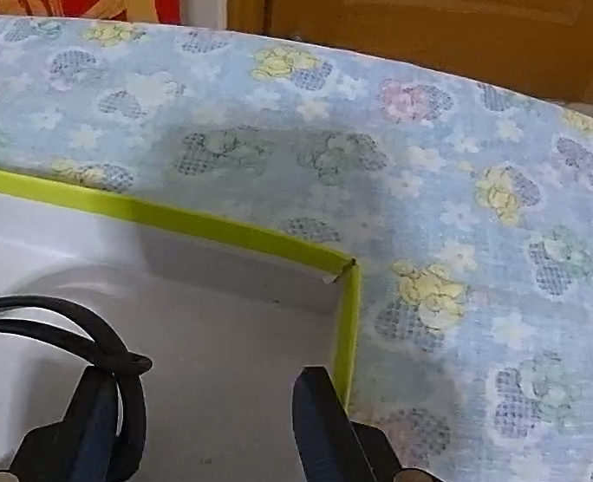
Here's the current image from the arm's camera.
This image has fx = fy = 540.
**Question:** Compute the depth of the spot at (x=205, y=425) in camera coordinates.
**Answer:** 5.6 inches.

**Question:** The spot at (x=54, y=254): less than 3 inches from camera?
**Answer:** no

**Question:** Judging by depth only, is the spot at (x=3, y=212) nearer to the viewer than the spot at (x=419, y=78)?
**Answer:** yes

